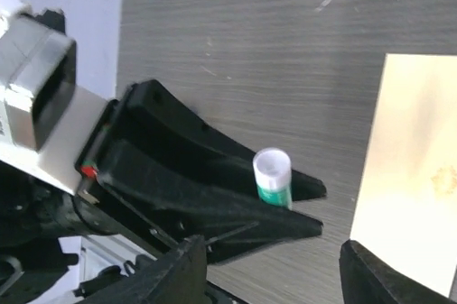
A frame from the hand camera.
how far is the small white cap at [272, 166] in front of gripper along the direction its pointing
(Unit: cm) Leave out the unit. 6.1
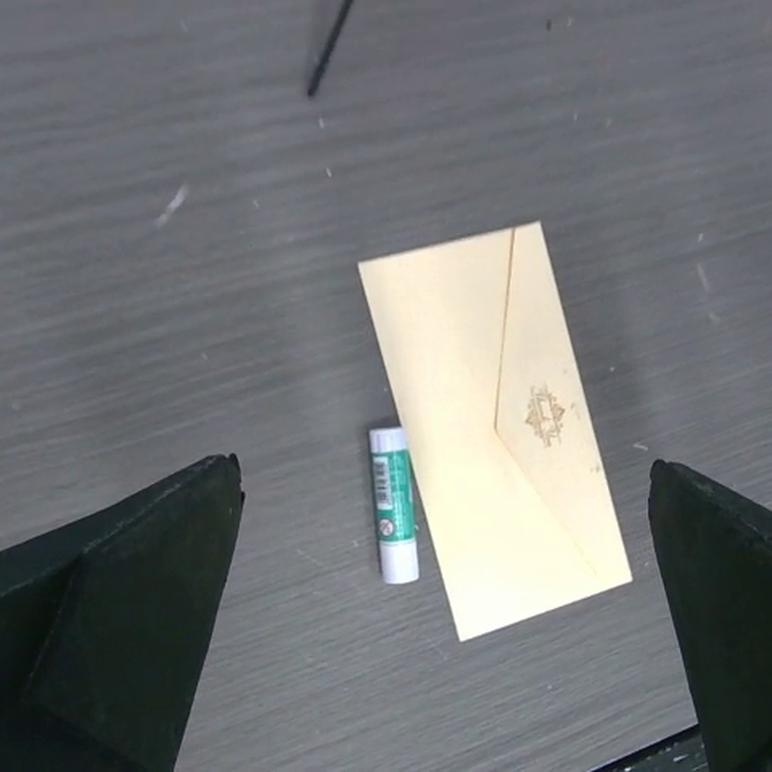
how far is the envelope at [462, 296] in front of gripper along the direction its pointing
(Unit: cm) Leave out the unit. 21.3
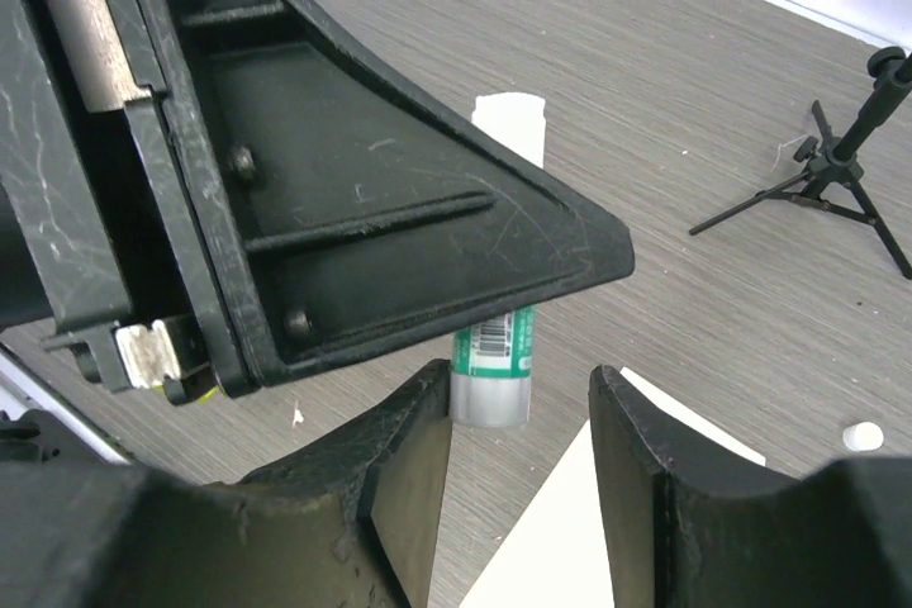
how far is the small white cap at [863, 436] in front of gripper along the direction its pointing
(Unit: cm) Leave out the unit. 10.4
